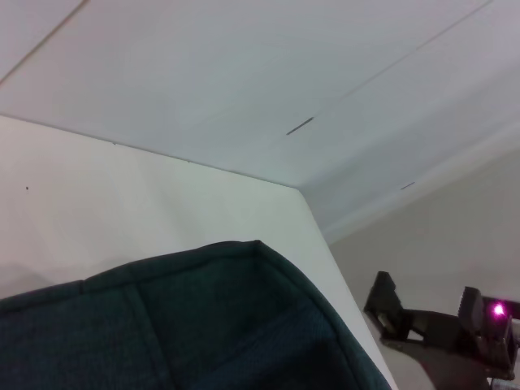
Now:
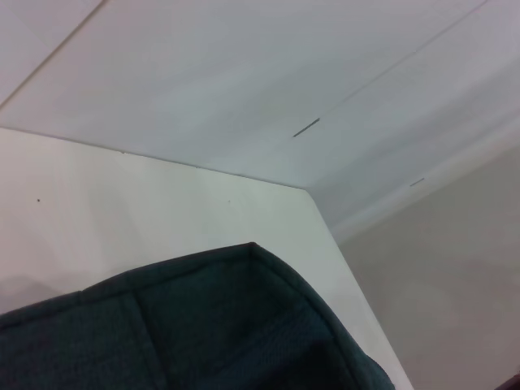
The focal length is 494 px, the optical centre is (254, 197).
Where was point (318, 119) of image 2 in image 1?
[313, 117]
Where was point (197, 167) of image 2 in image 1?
[190, 162]
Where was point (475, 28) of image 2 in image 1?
[471, 31]
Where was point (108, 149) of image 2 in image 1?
[100, 140]
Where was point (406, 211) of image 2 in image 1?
[396, 214]
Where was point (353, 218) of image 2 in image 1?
[343, 219]
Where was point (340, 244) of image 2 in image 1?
[330, 246]
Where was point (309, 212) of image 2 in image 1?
[301, 211]
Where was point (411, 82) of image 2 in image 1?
[406, 83]
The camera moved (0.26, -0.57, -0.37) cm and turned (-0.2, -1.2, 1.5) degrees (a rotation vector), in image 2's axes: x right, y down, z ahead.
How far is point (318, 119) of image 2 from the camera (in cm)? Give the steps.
Match in image 1: (313, 117)
Lens distortion: small
Corrected for the turn = (313, 117) rotated by (0.2, 1.2, -1.5) degrees = (321, 113)
Disparity in y = 113 - 119 = -6 px, too small to triangulate
Estimated depth ≈ 64.5 cm
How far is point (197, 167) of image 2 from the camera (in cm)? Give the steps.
Match in image 1: (190, 162)
Lens distortion: small
Corrected for the turn = (190, 162) rotated by (0.2, 1.2, -1.5) degrees = (200, 162)
Disparity in y = 162 - 167 = -5 px, too small to triangulate
Estimated depth ≈ 62.4 cm
